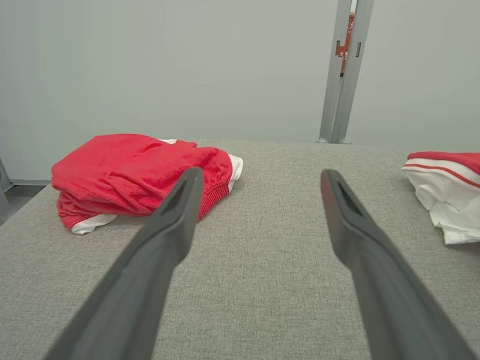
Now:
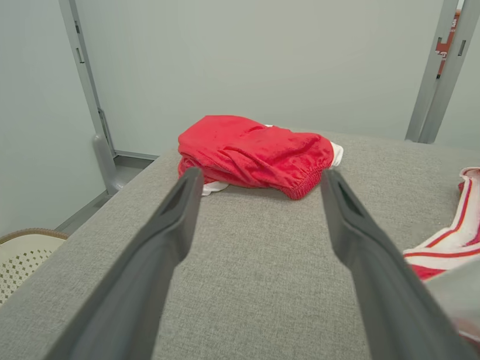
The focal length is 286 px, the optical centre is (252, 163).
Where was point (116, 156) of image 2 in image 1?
[12, 186]
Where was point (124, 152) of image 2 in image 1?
[22, 181]
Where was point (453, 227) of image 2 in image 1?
hidden
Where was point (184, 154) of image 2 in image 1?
[57, 188]
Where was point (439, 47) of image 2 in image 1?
[338, 49]
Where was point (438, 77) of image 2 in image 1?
[341, 75]
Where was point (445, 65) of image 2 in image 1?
[346, 64]
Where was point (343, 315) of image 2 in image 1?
[237, 354]
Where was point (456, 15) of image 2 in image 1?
[351, 17]
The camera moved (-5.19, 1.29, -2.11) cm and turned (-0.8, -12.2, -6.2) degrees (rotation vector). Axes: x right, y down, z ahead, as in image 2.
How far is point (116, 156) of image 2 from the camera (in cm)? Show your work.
In image 1: (12, 186)
Lens distortion: too large to triangulate
Depth by eye: about 104.9 cm
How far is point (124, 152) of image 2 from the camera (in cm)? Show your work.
In image 1: (22, 181)
Lens distortion: too large to triangulate
Depth by eye: about 103.2 cm
